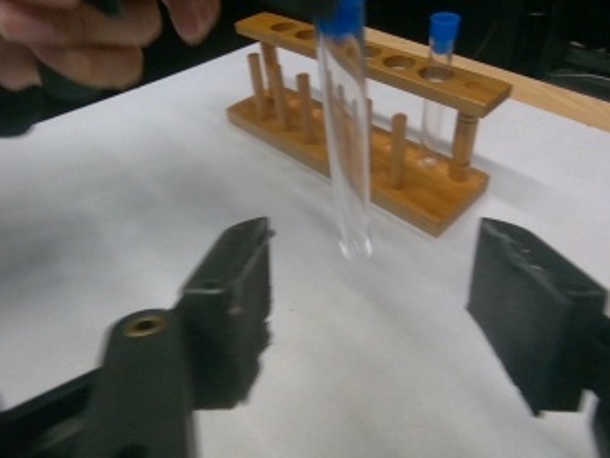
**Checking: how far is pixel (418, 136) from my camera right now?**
The camera is separated from pixel (418, 136) by 36.8 cm.

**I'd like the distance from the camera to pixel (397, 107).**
By my estimate, pixel (397, 107) is 40.8 cm from the camera.

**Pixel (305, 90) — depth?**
The camera is separated from pixel (305, 90) by 31.2 cm.

